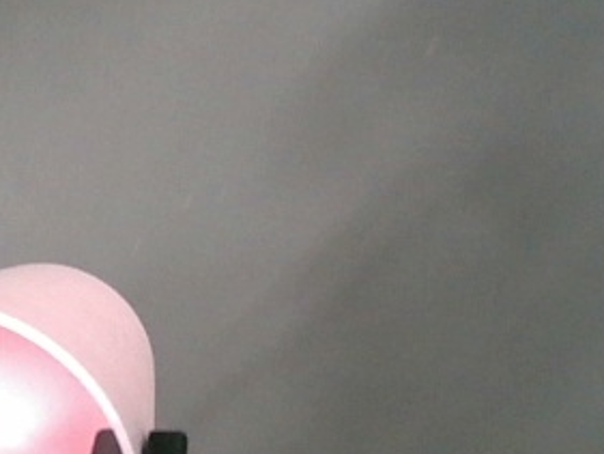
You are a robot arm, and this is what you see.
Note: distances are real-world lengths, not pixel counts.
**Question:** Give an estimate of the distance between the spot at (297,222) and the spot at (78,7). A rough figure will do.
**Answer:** Close to 0.18 m.

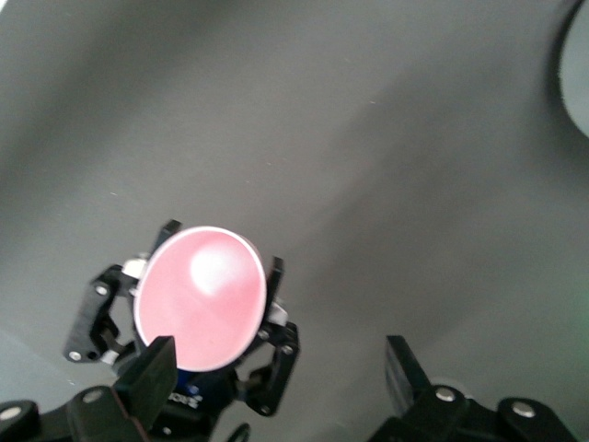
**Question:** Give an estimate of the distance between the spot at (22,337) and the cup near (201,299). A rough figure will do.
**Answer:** Close to 0.65 m.

